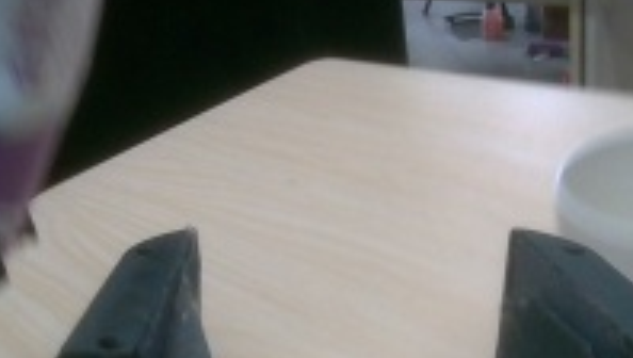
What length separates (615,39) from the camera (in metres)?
1.697

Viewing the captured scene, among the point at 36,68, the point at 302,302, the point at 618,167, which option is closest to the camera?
the point at 36,68

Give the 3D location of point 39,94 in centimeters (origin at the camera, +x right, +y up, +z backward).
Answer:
(-5.8, 1.8, -14.6)

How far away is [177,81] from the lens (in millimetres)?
1429

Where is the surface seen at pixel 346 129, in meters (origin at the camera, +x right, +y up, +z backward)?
(0.023, 0.037, -0.545)

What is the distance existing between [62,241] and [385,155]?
232 mm

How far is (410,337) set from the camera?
1.046 feet

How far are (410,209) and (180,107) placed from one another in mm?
1095

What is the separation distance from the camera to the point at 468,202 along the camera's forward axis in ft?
1.362

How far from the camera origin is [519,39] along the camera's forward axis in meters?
2.412

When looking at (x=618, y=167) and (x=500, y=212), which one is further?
(x=500, y=212)

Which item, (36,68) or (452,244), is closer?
(36,68)

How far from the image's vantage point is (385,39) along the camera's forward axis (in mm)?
1499

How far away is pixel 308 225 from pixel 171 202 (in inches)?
4.63

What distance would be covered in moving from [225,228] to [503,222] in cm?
17.1

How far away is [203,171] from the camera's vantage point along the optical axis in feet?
1.740

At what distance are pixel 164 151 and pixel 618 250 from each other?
434 millimetres

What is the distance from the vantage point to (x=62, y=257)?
45.2cm

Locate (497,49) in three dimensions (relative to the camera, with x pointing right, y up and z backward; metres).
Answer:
(0.602, 0.428, -2.396)

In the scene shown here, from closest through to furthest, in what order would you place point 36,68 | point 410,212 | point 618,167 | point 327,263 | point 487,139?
point 36,68
point 618,167
point 327,263
point 410,212
point 487,139

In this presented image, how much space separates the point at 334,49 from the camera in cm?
158.2

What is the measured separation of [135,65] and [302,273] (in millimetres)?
1066

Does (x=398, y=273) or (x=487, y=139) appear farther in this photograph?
(x=487, y=139)
